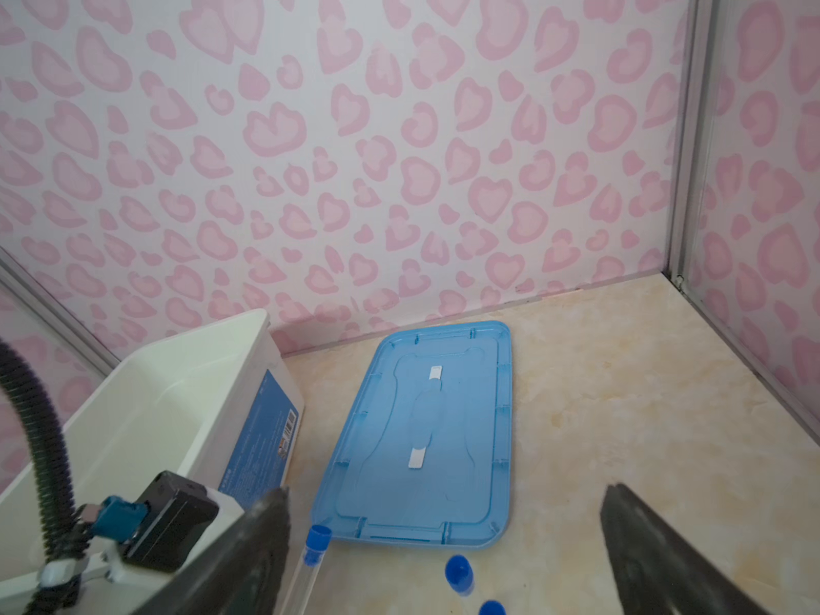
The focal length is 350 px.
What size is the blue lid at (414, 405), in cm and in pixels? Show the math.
True size ~ 33.2 cm
Edge pixels: (408, 545), (418, 329)
Size in the image = sqrt((418 - 408)**2 + (545 - 329)**2) = 216 px
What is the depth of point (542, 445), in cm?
42.1
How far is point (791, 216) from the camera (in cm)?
39.4
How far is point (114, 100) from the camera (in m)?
0.511
